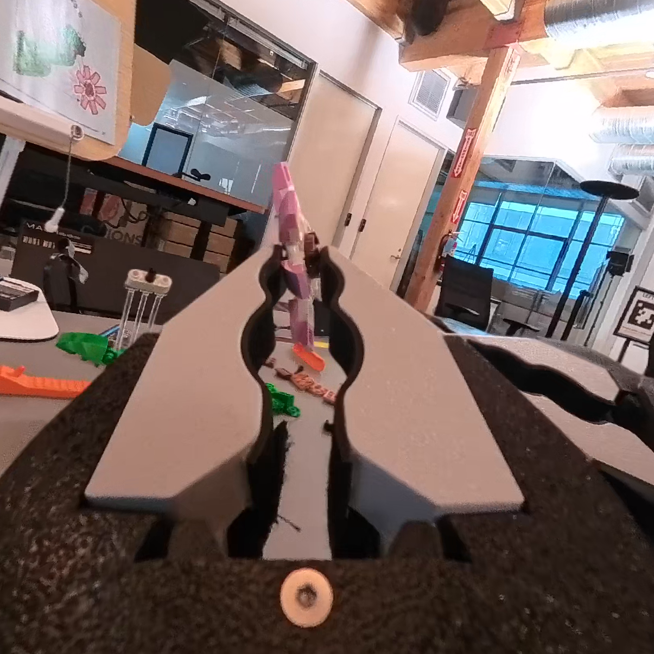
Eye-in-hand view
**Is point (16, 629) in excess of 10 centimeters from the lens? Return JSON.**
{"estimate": false}

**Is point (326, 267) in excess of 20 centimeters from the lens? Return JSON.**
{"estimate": false}

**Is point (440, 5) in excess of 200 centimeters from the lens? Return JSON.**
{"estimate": true}

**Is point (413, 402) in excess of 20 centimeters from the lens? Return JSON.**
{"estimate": false}

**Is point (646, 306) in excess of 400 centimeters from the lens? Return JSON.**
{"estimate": false}

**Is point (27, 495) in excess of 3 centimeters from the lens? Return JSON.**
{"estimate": true}

